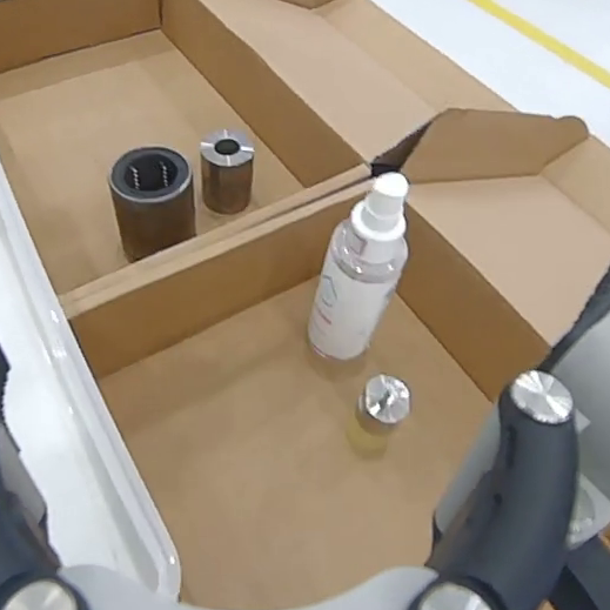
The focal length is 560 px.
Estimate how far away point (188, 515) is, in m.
0.29
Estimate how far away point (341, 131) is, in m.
0.39
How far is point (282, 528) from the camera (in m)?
0.29
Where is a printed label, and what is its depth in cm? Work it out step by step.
Location: (339, 303)
Edge pixels: (315, 300), (376, 325)
Span in the image = sqrt((376 - 315)**2 + (325 - 300)**2) = 66 px
Actual span ~ 3.8 cm
Depth = focal length * actual span / span in the image = 560 * 3.8 / 66 = 32.2 cm
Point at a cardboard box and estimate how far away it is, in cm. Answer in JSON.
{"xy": [221, 453], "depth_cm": 31.1}
